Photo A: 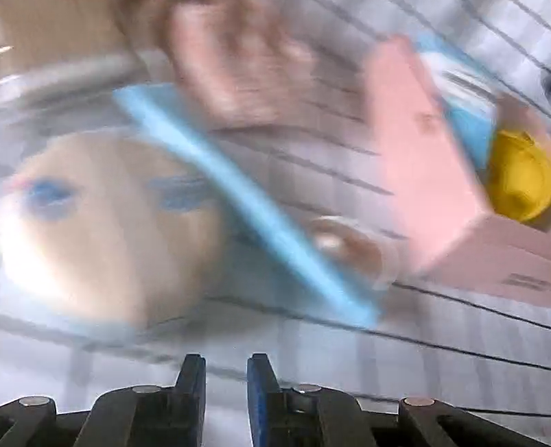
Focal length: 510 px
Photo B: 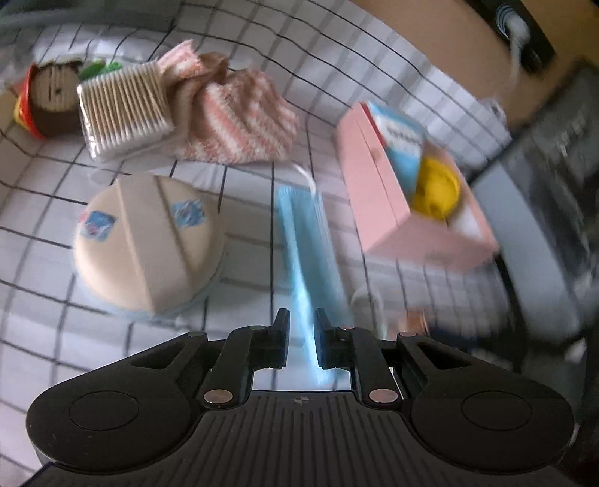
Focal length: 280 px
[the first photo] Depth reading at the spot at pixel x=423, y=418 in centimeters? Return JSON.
{"value_cm": 8.4}
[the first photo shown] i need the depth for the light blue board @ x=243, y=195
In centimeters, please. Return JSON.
{"value_cm": 24.2}
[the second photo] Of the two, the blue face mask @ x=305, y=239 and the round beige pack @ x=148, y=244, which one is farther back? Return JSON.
{"value": "blue face mask"}
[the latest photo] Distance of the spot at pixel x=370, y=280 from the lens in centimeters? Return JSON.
{"value_cm": 26.0}
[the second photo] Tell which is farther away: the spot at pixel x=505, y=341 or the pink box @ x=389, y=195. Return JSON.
{"value": "spot at pixel x=505, y=341"}
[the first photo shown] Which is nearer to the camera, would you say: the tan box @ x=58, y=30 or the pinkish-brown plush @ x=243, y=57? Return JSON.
{"value": "tan box"}
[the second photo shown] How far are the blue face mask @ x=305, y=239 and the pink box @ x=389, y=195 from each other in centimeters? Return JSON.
{"value_cm": 9.1}
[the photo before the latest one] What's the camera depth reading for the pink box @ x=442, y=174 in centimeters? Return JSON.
{"value_cm": 31.6}
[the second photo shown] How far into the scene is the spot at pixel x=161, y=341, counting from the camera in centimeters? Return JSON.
{"value_cm": 14.9}
